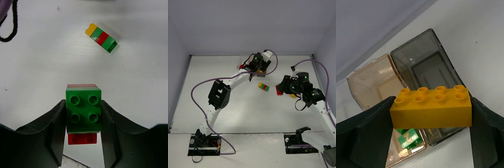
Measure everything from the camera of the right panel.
Which is the far one, the yellow eight-stud brick at (431, 112) or the green brick at (407, 138)? Answer: green brick
Which is further off, point (465, 93) or the orange-tinted container at (374, 84)? Answer: orange-tinted container at (374, 84)
The smoky grey container at (425, 65) closer than 20 in to the lens? Answer: yes
Let me know the depth of point (489, 131). Give it in inches. Just the number. Answer: 3.1
